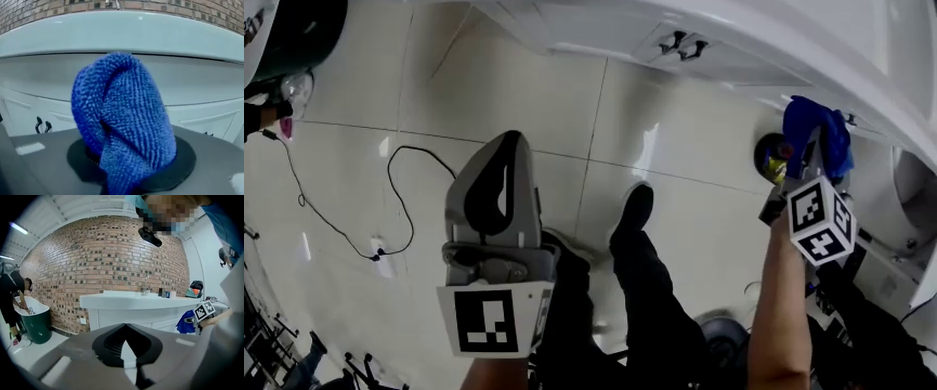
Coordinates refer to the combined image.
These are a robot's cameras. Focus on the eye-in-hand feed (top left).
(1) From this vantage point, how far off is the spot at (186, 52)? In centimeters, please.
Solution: 9.3 cm
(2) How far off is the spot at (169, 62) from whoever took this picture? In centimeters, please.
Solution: 13.6 cm
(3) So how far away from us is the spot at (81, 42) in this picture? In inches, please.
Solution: 3.9 in
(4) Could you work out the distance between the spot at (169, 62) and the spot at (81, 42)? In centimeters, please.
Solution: 13.5 cm
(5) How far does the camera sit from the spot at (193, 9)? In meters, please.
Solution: 0.362 m
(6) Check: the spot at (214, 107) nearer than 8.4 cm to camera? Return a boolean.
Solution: False
